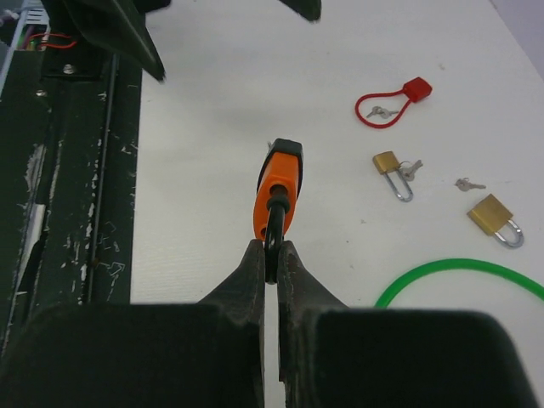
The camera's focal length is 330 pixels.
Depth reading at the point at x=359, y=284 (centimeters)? 37.0 cm
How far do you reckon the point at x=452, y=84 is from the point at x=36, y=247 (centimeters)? 63.7 cm
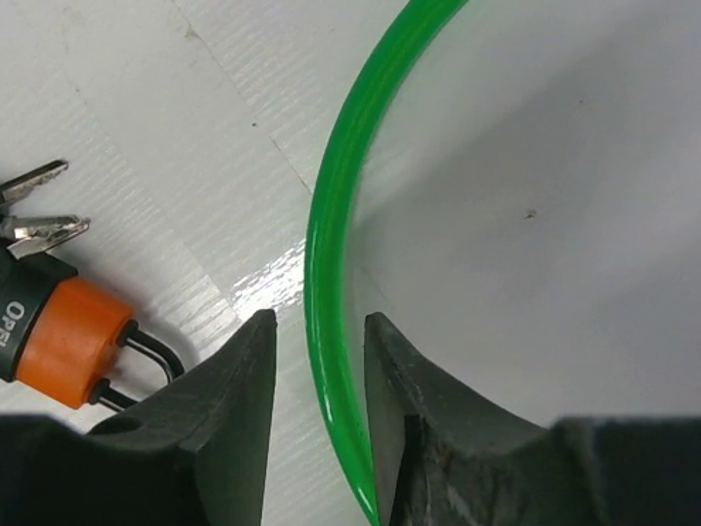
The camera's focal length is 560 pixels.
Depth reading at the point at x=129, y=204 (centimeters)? 19.7 cm
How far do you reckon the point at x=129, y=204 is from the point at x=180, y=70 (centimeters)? 5.1 cm
